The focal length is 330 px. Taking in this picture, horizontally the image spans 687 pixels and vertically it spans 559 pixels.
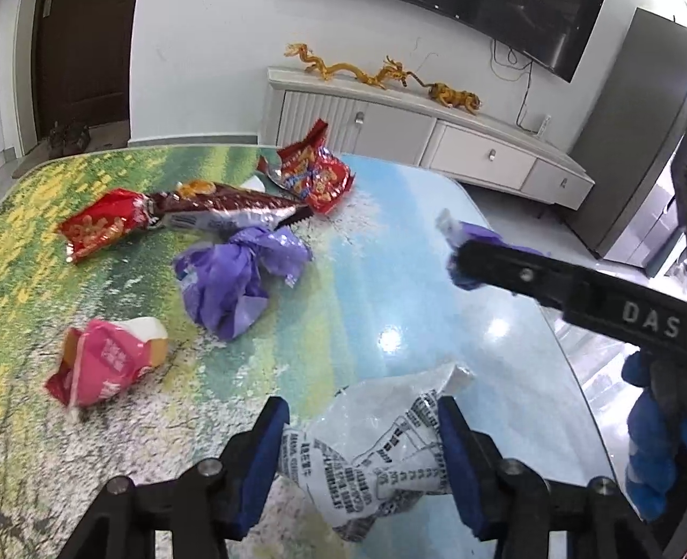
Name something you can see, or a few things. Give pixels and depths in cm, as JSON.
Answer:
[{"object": "purple wrapper", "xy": [460, 234], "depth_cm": 14.5}, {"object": "red packet", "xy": [98, 221], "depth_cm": 18.4}]

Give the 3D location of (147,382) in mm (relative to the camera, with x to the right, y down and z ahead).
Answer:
(-104, 50, 144)

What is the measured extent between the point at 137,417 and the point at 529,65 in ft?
6.348

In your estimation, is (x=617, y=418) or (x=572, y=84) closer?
(x=617, y=418)

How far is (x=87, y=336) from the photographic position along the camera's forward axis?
117 millimetres

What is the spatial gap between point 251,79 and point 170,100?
1.164 ft

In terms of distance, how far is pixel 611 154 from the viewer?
1.381 metres

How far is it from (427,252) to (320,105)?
95.2 cm

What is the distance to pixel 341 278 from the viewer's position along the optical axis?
0.229 meters

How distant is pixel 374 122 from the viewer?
111.1 cm

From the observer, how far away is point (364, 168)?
1.196ft

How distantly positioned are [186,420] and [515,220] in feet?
5.687

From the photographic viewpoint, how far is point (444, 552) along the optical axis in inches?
4.34

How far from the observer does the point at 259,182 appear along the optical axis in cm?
23.5

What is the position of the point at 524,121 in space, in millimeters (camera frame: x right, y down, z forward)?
(989, -923, 1495)

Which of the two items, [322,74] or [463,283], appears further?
[322,74]

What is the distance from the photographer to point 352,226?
277 millimetres

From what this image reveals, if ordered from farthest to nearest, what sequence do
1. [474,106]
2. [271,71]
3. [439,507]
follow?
[474,106] → [271,71] → [439,507]
